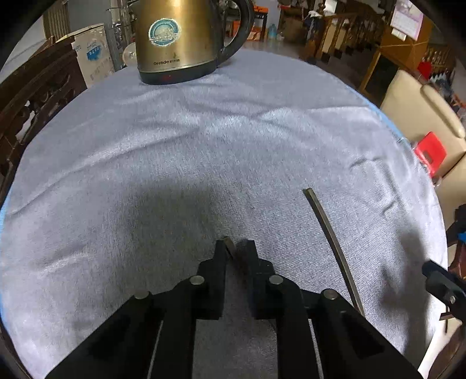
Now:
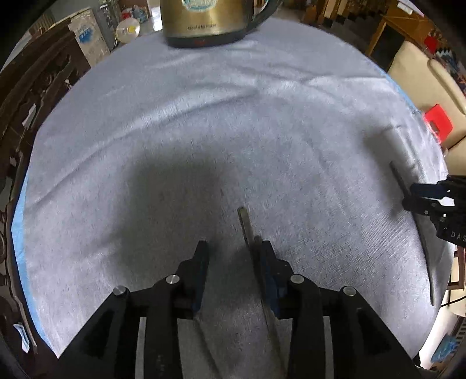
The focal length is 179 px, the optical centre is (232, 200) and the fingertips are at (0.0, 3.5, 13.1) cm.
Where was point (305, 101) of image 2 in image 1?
[250, 137]
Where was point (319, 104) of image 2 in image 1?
[267, 139]
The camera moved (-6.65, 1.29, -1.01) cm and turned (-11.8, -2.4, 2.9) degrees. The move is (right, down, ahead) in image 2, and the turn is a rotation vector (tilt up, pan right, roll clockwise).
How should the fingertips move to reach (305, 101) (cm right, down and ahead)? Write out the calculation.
Match in image 1: (250, 137)
Lens distortion: too large to triangulate
Depth by eye ≈ 18.3 cm
Right of the camera ≈ 8.9 cm
Down from the camera ≈ -12.2 cm
Offset = (right, down, depth) - fingertips = (8.9, -12.2, 18.3) - (0.0, 3.5, 13.1) = (8.9, -15.7, 5.2) cm
Would closing now pinch that exact spot? no
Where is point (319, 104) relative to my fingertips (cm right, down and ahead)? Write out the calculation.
Match in image 1: (267, 139)
Lens distortion: too large to triangulate
Depth by eye ≈ 18.3 cm
Right of the camera ≈ 11.0 cm
Down from the camera ≈ -12.1 cm
Offset = (right, down, depth) - fingertips = (11.0, -12.1, 18.3) - (0.0, 3.5, 13.1) = (11.0, -15.6, 5.2) cm
Would closing now pinch that exact spot? no
